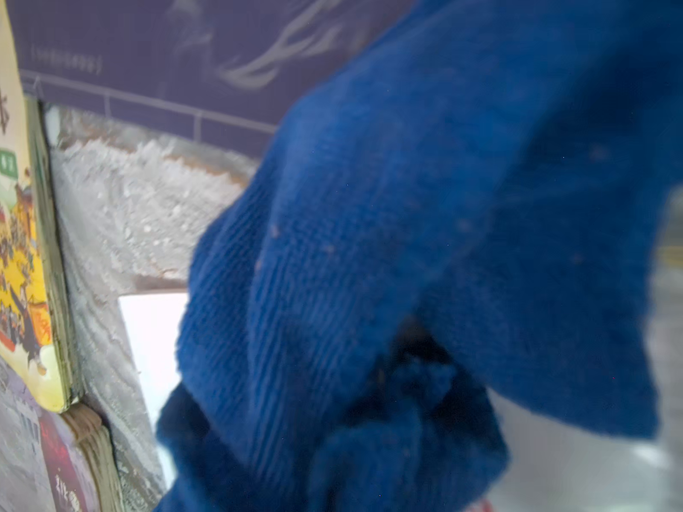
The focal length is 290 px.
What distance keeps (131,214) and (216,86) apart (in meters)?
0.080

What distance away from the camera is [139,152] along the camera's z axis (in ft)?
0.391

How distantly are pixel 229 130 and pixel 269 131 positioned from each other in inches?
0.63

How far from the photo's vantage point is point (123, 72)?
0.102m

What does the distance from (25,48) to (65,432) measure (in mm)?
222

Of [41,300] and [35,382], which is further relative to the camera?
[35,382]

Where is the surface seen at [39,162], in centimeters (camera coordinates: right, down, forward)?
(-17.0, -4.9, 14.4)

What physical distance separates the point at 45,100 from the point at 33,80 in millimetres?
12

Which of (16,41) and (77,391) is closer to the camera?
(16,41)

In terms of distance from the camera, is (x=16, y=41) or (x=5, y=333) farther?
(x=5, y=333)

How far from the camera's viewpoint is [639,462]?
8.1 cm

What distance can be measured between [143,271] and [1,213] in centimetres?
12.7

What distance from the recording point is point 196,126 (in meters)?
0.096

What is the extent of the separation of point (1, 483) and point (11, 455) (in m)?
0.079

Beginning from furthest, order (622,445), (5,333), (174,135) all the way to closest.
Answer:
(5,333)
(174,135)
(622,445)

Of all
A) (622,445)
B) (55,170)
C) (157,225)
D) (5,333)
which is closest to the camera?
(622,445)

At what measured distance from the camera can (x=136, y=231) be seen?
5.15 inches

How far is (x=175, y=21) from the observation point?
8.8cm

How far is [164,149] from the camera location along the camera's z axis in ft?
0.371

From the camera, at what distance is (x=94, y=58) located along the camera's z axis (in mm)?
105

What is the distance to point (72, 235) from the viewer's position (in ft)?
0.497

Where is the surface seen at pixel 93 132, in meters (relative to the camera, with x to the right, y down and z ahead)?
(-0.120, -0.056, 0.127)

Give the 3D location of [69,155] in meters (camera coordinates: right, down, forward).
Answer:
(-0.145, -0.050, 0.138)
